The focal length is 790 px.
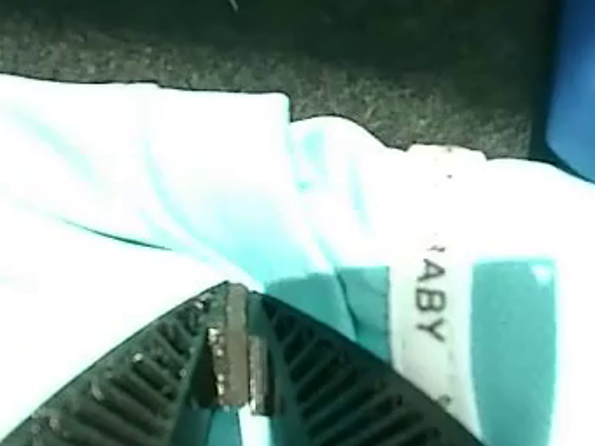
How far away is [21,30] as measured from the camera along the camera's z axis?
12.2 cm

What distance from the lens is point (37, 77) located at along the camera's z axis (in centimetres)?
12.2

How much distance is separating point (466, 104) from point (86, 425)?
2.86 inches

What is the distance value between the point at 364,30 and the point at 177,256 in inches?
1.80

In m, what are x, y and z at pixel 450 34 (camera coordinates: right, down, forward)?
(0.024, -0.029, 0.121)

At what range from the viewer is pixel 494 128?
126 mm

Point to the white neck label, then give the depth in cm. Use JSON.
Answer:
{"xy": [427, 298], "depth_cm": 11.9}

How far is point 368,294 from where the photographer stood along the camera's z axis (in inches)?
4.80

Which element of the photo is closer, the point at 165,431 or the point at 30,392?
the point at 165,431

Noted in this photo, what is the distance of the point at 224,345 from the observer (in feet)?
0.399

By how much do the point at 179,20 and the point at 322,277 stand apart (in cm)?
4.5

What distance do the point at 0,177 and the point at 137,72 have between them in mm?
26

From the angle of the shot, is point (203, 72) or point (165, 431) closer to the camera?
point (165, 431)

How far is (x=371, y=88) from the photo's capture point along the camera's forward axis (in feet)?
0.403

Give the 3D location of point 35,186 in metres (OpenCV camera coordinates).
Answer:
(-0.040, -0.006, 0.120)

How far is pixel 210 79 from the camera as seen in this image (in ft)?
0.406

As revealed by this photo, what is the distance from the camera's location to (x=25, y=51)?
0.402 feet

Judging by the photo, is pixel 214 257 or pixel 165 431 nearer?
pixel 165 431
